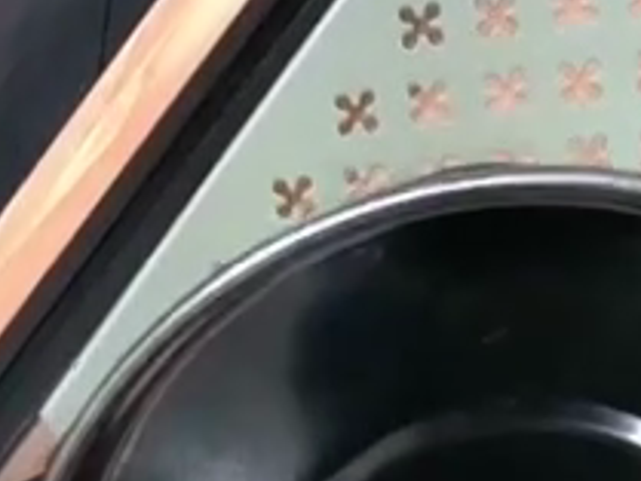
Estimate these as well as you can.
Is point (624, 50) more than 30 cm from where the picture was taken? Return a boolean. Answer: false
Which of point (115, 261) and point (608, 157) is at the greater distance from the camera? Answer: point (115, 261)
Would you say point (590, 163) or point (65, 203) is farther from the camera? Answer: point (65, 203)
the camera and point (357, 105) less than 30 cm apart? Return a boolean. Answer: true
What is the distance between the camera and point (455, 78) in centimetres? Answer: approximately 14.8 cm
